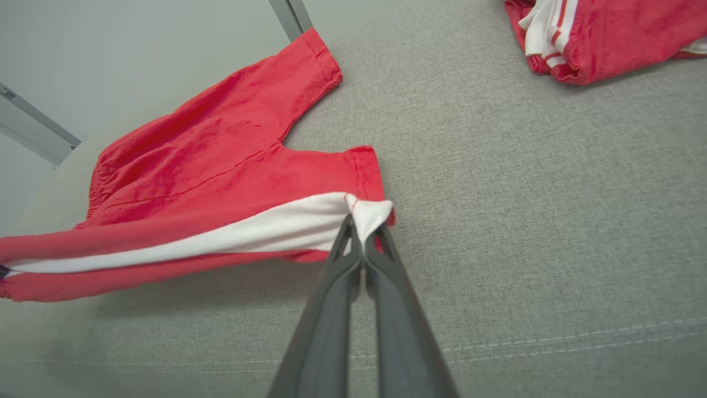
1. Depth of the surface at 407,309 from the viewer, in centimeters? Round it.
6 centimeters
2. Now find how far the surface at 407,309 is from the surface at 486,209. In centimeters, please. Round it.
14 centimeters
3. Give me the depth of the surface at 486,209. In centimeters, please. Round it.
18 centimeters
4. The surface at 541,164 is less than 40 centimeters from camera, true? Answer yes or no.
yes
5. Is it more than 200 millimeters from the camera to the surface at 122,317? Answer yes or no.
yes
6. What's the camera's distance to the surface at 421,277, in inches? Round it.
7 inches
